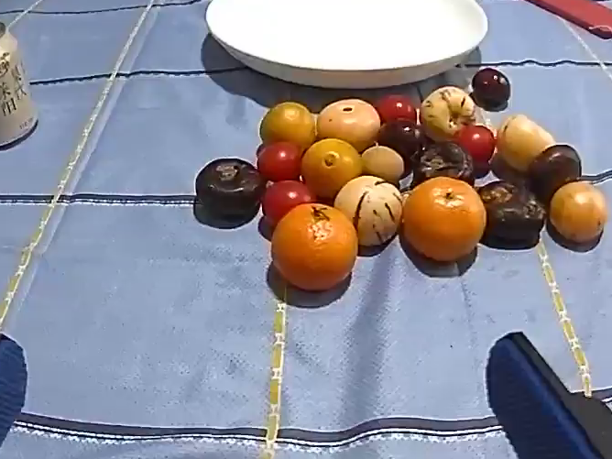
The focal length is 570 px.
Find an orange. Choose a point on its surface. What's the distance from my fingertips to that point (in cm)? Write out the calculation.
Where the fingertips would meet: pixel (253, 330), depth ≈ 13.1 cm
Orange: pixel (316, 243), depth ≈ 28.0 cm
Ahead = object depth - fingertip depth = 28.0 - 13.1 = 14.9 cm
Right of the fingertips ≈ 3.1 cm
Down from the fingertips ≈ -0.5 cm
Straight-line distance = √(ahead² + right² + down²) = √(14.9² + 3.1² + (-0.5)²) = 15.2 cm
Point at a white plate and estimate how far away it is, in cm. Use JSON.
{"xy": [316, 24], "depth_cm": 53.2}
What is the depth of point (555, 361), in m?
0.24
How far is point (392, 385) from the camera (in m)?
0.24
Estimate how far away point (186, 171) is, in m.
0.38
